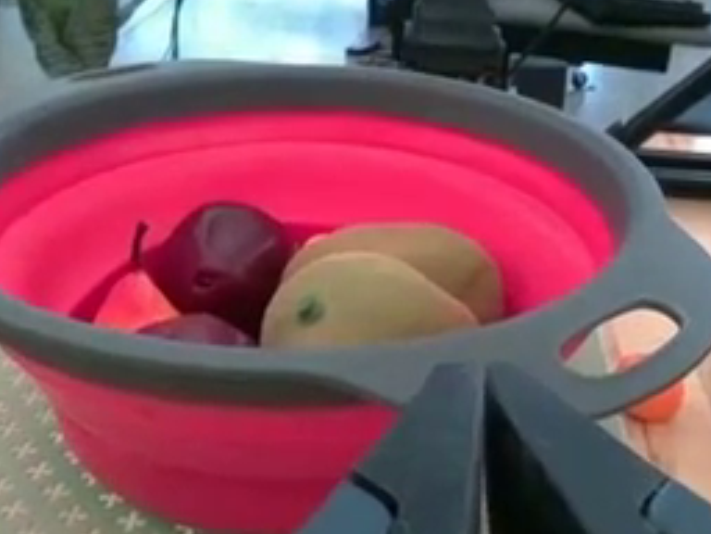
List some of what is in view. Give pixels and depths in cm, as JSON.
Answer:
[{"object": "dark-red round fruit", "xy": [220, 248], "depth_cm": 29.2}]

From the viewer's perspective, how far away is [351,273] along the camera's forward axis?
0.220 metres

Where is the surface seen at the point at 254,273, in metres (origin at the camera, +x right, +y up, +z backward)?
(-0.032, -0.002, -0.290)

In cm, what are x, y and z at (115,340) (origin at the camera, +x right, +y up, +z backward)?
(-4.5, -1.4, -17.0)

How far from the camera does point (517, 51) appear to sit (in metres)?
1.176

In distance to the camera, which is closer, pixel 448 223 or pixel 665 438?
pixel 448 223

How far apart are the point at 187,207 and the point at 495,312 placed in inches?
4.70

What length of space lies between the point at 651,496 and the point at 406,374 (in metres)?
0.096

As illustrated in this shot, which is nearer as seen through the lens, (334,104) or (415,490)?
(415,490)

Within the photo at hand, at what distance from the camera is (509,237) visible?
0.300m

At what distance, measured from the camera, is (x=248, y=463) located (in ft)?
0.649

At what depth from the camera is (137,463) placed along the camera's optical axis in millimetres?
222

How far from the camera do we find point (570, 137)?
0.284 metres

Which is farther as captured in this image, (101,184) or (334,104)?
(334,104)

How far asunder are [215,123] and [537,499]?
273mm

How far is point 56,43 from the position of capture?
2.414ft

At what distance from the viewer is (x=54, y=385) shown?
200 millimetres

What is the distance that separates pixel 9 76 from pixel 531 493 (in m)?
4.018
